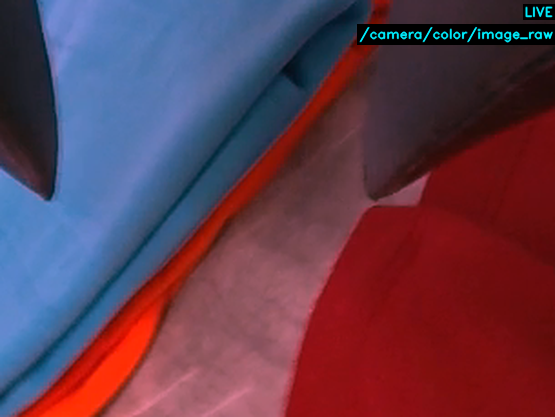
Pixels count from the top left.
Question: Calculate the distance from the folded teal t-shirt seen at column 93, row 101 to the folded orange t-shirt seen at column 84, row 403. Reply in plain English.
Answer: The straight-line distance between the folded teal t-shirt seen at column 93, row 101 and the folded orange t-shirt seen at column 84, row 403 is 108 millimetres.

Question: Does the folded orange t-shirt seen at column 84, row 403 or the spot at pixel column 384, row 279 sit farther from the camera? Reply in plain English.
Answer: Out of the folded orange t-shirt seen at column 84, row 403 and the spot at pixel column 384, row 279, the one further from the camera is the folded orange t-shirt seen at column 84, row 403.

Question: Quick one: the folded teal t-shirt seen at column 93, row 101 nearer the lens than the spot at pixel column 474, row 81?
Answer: No

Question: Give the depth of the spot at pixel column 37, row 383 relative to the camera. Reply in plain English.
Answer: Relative to the camera, the spot at pixel column 37, row 383 sits at a depth of 230 millimetres.

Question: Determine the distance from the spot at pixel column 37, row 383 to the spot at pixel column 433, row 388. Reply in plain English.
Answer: The 3D distance between the spot at pixel column 37, row 383 and the spot at pixel column 433, row 388 comes to 133 millimetres.

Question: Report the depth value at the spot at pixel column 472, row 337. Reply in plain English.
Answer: From where the picture was taken, the spot at pixel column 472, row 337 is about 164 millimetres away.

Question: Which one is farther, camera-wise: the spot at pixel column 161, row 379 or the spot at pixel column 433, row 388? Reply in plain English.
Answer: Of the spot at pixel column 161, row 379 and the spot at pixel column 433, row 388, the more remote from the camera is the spot at pixel column 161, row 379.

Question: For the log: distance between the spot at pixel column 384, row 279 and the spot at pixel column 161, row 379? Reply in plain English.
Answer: Taking depth into account, the spot at pixel column 384, row 279 and the spot at pixel column 161, row 379 are 92 millimetres apart.

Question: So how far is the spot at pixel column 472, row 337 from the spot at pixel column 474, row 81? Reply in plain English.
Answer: The straight-line distance between the spot at pixel column 472, row 337 and the spot at pixel column 474, row 81 is 82 millimetres.

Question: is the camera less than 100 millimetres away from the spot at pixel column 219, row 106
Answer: No

